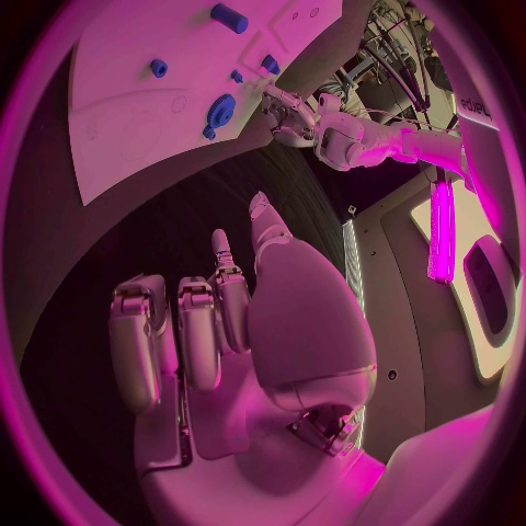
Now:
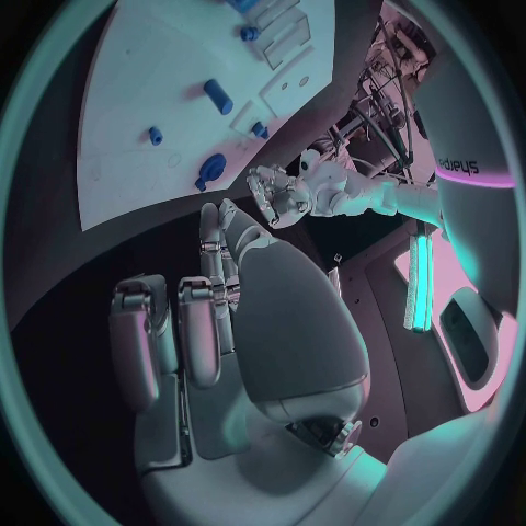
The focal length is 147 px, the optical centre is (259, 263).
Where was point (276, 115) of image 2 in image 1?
[287, 49]
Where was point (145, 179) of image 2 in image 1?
[148, 129]
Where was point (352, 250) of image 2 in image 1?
[367, 201]
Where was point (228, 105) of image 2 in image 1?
[243, 22]
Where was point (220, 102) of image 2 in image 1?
[233, 21]
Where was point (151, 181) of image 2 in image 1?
[155, 131]
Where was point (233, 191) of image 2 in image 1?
[244, 141]
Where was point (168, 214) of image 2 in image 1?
[176, 172]
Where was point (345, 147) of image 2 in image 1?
[355, 91]
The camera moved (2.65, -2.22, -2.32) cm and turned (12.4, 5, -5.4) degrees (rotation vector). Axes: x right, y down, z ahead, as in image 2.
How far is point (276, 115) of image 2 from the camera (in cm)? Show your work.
Match in image 1: (287, 49)
Lens distortion: too large to triangulate
Estimated depth ≈ 25.1 cm
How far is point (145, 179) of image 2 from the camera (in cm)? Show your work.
Match in image 1: (148, 129)
Lens distortion: too large to triangulate
Estimated depth ≈ 16.5 cm
